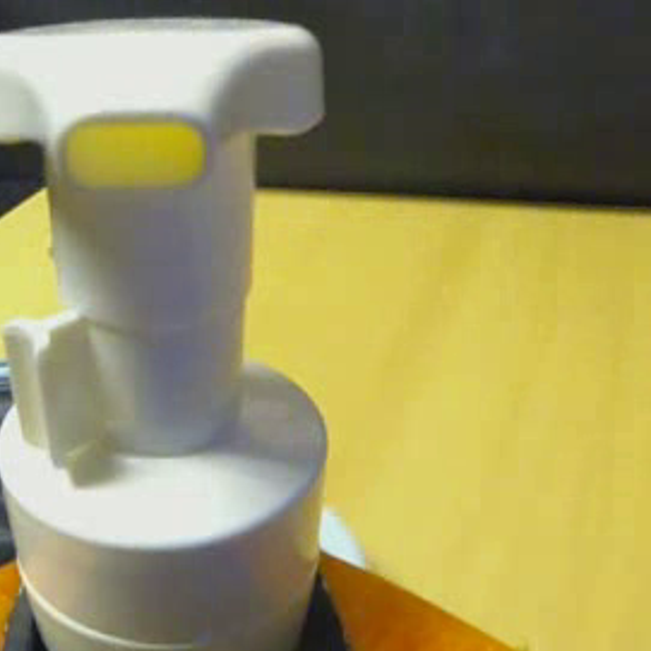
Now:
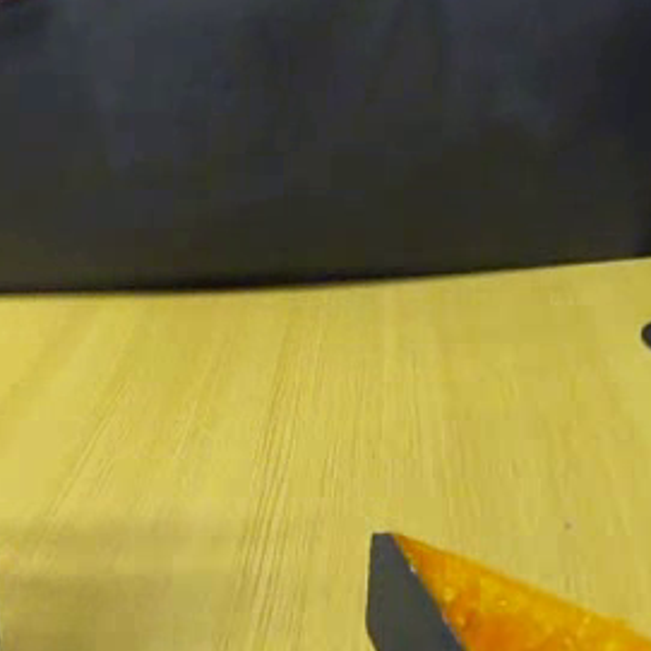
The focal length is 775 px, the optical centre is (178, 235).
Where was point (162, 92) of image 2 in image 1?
out of view
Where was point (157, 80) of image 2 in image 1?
out of view
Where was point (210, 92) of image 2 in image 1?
out of view
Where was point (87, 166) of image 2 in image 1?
[511, 53]
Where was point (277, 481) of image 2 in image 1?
out of view
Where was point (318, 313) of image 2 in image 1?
out of view
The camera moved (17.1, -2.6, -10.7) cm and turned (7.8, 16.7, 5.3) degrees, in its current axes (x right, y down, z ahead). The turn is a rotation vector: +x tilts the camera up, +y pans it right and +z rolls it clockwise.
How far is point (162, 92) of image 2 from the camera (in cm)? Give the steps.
In image 1: out of view, so can't triangulate
Estimated depth ≈ 71.5 cm
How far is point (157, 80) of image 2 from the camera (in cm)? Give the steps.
In image 1: out of view, so can't triangulate
Estimated depth ≈ 71.1 cm
